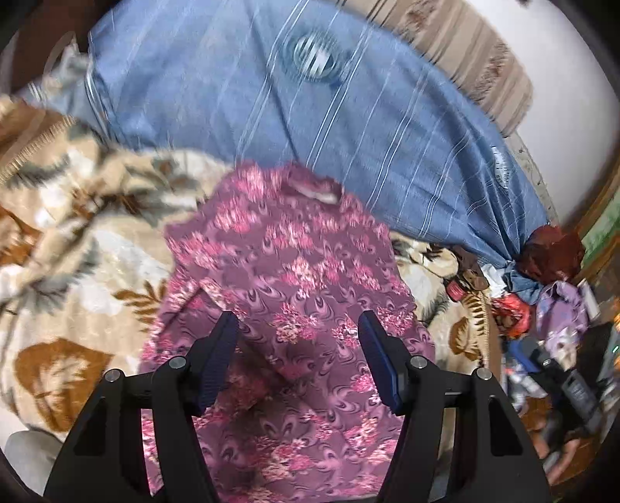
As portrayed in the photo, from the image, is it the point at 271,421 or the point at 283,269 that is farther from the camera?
the point at 283,269

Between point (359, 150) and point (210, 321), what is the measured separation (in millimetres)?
405

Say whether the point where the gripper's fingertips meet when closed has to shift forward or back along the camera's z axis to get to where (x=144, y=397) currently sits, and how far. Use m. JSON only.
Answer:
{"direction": "back", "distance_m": 0.073}

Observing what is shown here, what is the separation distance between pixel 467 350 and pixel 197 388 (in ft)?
1.698

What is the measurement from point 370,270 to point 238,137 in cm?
34.2

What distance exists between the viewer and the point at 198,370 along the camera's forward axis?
7.0 cm

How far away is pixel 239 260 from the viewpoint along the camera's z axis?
0.929ft

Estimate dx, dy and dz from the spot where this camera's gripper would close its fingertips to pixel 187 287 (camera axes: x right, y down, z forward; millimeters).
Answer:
(-116, 1, 99)

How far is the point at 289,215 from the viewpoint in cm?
40.0

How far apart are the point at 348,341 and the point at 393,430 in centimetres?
13.9

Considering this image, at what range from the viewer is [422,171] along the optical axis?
1.541ft

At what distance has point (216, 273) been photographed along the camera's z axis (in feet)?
0.849

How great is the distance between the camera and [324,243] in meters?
0.404

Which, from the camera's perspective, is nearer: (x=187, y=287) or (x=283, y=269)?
(x=187, y=287)

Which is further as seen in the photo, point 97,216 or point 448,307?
point 448,307

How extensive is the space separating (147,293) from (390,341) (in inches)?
9.79

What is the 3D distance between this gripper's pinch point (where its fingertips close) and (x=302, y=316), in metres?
0.153

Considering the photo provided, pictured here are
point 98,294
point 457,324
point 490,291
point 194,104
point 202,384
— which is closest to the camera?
point 202,384

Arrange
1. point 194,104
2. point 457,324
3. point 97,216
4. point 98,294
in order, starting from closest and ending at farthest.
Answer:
point 98,294 < point 97,216 < point 194,104 < point 457,324

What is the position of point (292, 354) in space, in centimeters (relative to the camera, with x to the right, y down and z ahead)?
(-0.6, 10.7, 23.7)

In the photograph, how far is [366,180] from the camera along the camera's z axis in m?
0.464

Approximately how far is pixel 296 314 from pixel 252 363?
8.0 centimetres

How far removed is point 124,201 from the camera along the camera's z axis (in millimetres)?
277

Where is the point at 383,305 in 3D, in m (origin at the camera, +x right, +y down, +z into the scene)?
(0.137, 0.084, 0.365)

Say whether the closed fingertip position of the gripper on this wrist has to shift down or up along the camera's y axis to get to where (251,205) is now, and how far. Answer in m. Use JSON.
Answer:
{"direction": "up", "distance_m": 0.107}

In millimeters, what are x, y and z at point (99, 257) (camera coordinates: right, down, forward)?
(-232, 4, 208)

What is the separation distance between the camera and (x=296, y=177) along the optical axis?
0.406m
